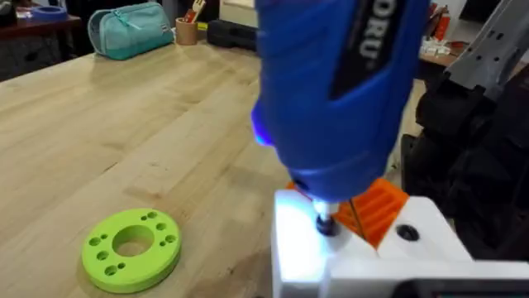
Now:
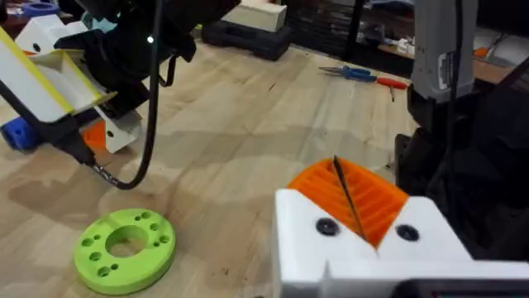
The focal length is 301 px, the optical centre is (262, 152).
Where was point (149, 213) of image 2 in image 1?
[155, 213]
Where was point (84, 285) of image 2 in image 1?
[92, 283]
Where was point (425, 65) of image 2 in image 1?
moved
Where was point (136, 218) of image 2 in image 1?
[142, 218]
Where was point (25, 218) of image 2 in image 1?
[33, 217]
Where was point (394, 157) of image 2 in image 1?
[400, 157]
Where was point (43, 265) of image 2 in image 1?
[51, 264]
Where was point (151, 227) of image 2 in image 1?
[157, 226]
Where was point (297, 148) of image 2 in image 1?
hidden
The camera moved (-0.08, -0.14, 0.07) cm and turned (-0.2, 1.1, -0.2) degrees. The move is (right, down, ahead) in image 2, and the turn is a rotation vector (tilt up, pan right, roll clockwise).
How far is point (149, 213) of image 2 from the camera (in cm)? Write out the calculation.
In image 1: (155, 213)
Lens distortion: small
Corrected for the turn = (155, 213) rotated by (0.2, -1.1, 0.2) degrees = (148, 212)
Shift in x = 148 - 149 = -1 px, too small to triangulate
Estimated depth ≈ 32.6 cm
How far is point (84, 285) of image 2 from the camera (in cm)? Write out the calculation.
In image 1: (92, 283)
Lens distortion: small
Corrected for the turn = (92, 283) rotated by (0.2, -1.1, 0.2) degrees = (84, 283)
Shift in y = 283 - 285 = -2 px, too small to triangulate
Estimated depth ≈ 27.4 cm
